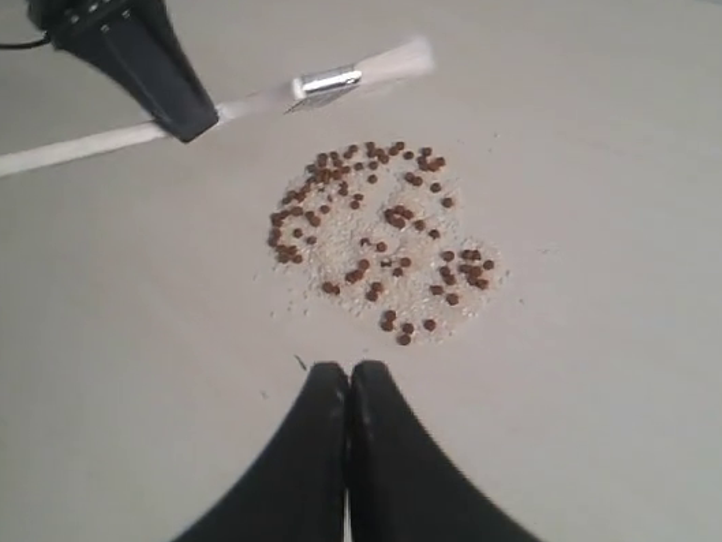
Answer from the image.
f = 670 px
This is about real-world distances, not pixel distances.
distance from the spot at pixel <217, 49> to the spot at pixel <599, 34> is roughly 37 centimeters
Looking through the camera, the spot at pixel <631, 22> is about 60 centimeters away.
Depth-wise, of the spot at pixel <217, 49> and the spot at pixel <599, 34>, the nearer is the spot at pixel <599, 34>.
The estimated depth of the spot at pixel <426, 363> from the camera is 45 centimeters.
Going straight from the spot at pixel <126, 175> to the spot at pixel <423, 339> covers 32 centimeters.
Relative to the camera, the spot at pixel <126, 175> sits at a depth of 60 centimeters.
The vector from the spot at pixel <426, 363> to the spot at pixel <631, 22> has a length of 38 centimeters.
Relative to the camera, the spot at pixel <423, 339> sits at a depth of 46 centimeters.
